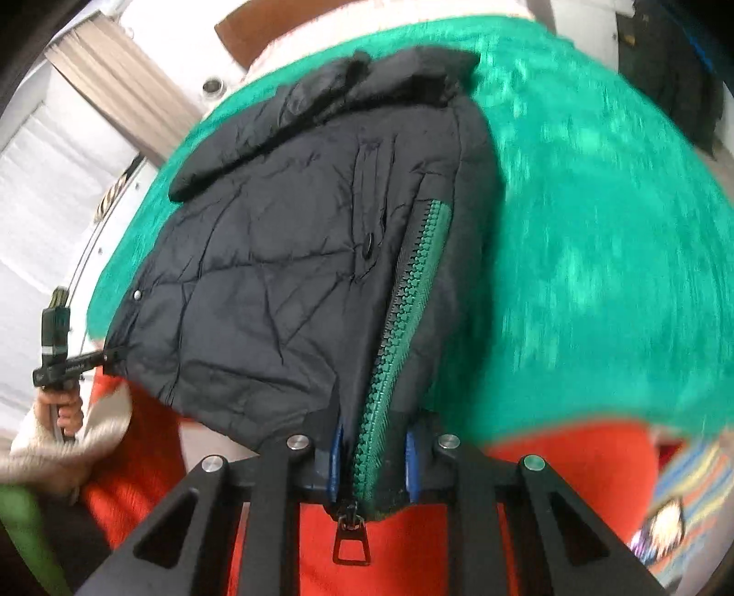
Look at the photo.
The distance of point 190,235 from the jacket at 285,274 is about 0.184 m.
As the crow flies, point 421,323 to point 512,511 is 0.071 m.
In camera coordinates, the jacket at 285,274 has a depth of 0.177 m.
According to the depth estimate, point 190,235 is 0.266 m from the camera.
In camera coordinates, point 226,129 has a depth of 0.309 m.
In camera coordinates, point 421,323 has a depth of 0.101 m.
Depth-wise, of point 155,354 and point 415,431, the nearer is point 415,431.
